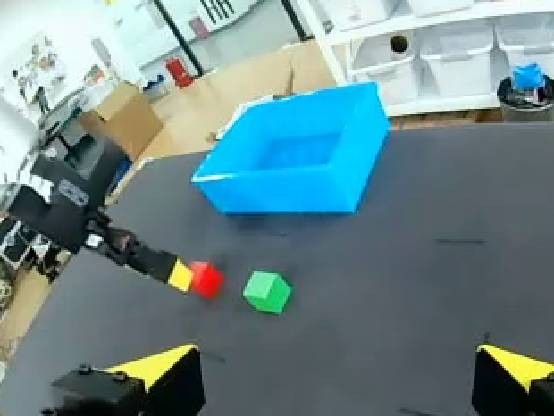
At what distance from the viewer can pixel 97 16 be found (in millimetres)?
4198

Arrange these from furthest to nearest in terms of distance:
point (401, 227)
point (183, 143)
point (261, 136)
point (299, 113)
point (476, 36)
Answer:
point (183, 143) > point (476, 36) > point (261, 136) > point (299, 113) > point (401, 227)

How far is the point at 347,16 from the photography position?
4.437 feet

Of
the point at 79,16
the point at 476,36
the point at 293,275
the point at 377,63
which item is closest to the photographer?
the point at 293,275

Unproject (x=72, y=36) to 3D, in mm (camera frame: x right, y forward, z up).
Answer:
(-2776, 4048, 2188)

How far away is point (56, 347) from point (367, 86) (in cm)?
65.3

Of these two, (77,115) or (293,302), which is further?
(77,115)

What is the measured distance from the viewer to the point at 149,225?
64.5 centimetres

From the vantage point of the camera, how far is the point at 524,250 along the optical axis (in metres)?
0.268

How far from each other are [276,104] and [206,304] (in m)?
0.303

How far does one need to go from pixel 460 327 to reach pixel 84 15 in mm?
5425

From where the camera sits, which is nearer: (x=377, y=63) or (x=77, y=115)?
(x=377, y=63)

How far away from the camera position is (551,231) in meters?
0.264

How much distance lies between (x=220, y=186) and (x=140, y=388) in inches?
16.32

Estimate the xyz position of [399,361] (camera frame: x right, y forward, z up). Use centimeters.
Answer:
(9.2, 26.6, -12.0)

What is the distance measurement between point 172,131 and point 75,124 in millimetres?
1364

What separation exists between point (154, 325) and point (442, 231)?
362 millimetres

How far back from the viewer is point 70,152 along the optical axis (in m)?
3.708

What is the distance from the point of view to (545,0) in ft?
2.947

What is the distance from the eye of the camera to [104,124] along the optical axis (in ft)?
10.833

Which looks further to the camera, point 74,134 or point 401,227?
point 74,134

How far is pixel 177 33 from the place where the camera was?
398.4 centimetres

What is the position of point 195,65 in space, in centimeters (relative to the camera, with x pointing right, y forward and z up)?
(-101.1, 418.8, 166.5)
